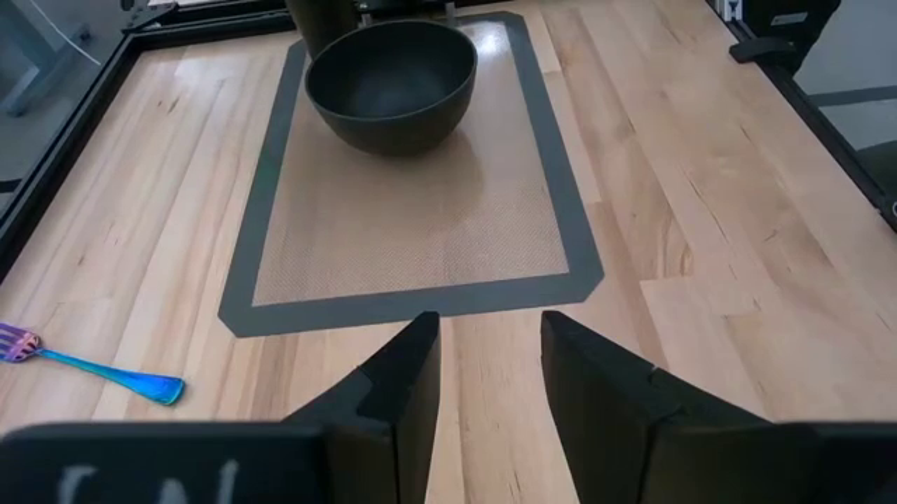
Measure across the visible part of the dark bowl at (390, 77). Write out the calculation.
Physical size ≈ 14.2 cm
Edge pixels: (307, 88), (473, 88)
Size in the image = 473 - 307 = 166 px
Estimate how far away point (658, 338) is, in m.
0.305
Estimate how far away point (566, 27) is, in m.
0.535
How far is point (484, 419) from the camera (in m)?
0.285
